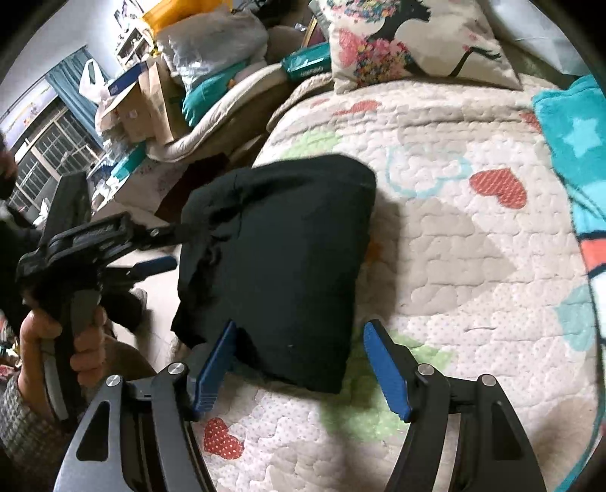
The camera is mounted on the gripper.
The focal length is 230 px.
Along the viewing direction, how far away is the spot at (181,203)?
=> Roughly 113.0 centimeters from the viewpoint.
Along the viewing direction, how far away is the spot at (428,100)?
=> Roughly 25.4 centimeters from the viewpoint.
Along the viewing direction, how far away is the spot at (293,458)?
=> Roughly 11.8 centimeters from the viewpoint.
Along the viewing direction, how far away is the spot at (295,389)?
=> Roughly 15.0 centimeters from the viewpoint.
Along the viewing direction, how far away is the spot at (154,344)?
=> Roughly 79.9 centimeters from the viewpoint.
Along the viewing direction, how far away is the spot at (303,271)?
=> Roughly 13.6 centimeters from the viewpoint.
